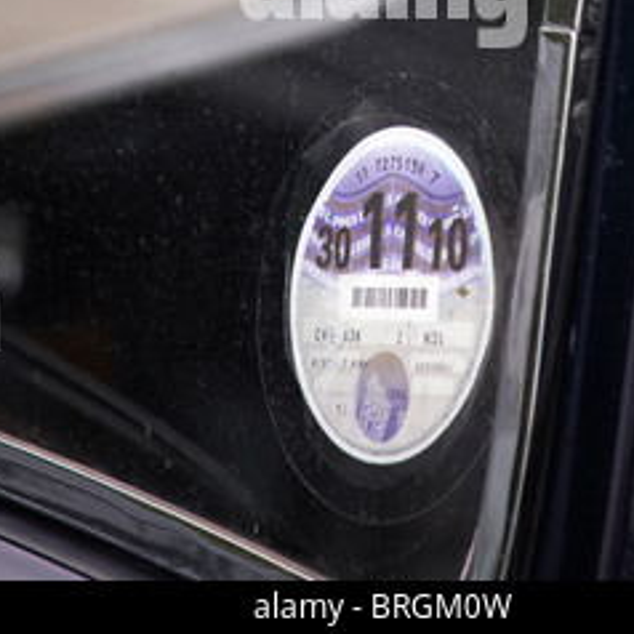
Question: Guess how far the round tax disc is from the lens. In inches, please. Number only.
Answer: 29.2

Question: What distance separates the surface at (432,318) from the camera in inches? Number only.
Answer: 28.9

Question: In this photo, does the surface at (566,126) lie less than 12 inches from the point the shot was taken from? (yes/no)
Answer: no

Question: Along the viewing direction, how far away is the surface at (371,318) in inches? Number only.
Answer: 29.3

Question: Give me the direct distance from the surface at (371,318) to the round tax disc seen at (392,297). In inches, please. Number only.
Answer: 0.3

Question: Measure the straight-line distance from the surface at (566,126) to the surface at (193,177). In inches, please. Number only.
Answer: 5.4

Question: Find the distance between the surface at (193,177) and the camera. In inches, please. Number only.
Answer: 31.6

